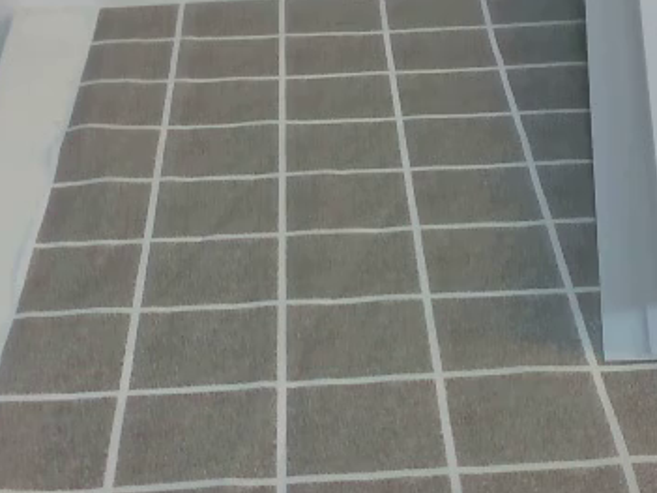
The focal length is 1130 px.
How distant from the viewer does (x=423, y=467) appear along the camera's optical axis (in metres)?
0.318

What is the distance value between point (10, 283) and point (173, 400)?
0.088m

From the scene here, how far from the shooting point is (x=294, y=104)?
0.489 meters

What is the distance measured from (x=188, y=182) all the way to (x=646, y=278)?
177 millimetres

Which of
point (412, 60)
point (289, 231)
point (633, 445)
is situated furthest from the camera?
point (412, 60)

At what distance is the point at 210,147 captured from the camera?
46.3cm

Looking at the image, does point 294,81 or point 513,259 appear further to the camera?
point 294,81

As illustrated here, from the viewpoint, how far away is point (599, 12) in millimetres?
531

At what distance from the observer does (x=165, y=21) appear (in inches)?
21.88

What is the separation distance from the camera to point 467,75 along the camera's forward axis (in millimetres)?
504

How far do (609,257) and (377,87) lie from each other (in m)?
0.150

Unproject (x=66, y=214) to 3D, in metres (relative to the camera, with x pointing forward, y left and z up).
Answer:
(0.428, 0.098, 0.012)

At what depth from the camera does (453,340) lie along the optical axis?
36.2 cm

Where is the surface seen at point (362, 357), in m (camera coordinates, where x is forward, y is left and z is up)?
(0.357, -0.011, -0.035)

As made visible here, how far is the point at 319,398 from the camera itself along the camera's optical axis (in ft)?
1.123

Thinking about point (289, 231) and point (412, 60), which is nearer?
point (289, 231)

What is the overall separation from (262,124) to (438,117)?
0.241ft

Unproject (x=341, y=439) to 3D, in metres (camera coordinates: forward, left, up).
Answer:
(0.328, -0.004, -0.057)

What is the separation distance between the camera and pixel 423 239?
0.407 m

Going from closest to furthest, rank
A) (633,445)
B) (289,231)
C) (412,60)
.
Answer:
(633,445), (289,231), (412,60)

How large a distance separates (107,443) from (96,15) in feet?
0.950

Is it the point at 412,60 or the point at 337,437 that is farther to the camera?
the point at 412,60

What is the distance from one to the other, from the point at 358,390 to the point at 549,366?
2.38 inches
